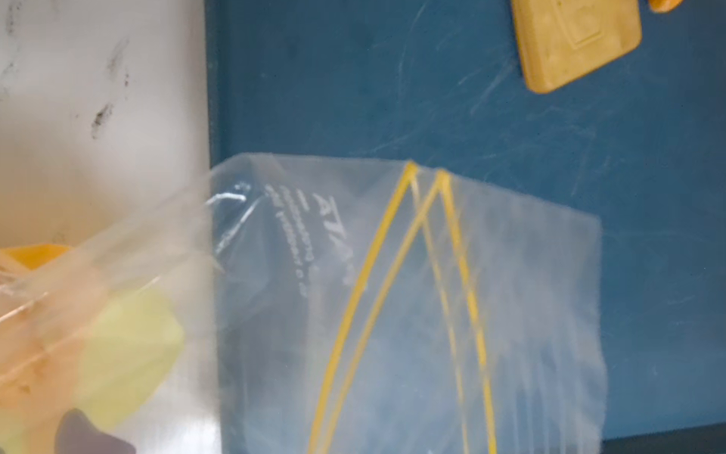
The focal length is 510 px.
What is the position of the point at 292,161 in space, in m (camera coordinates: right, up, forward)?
(-0.022, 0.018, 0.152)

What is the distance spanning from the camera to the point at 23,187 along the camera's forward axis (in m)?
0.13

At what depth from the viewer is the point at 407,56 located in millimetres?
155

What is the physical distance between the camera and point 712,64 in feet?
0.63

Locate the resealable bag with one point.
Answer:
(404, 317)

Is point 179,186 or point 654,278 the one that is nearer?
point 179,186

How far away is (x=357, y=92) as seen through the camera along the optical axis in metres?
0.15

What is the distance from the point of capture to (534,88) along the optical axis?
0.17 meters

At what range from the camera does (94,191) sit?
0.14 m

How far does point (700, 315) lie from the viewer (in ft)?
0.74

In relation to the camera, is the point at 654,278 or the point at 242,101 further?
the point at 654,278

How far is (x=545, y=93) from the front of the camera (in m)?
0.17

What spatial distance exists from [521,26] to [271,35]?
0.238ft

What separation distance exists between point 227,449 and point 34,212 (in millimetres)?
101

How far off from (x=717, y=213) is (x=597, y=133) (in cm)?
6.8

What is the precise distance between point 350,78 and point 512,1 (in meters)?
0.05

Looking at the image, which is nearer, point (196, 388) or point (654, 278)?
point (196, 388)

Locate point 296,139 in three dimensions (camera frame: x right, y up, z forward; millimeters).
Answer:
(-20, 23, 150)
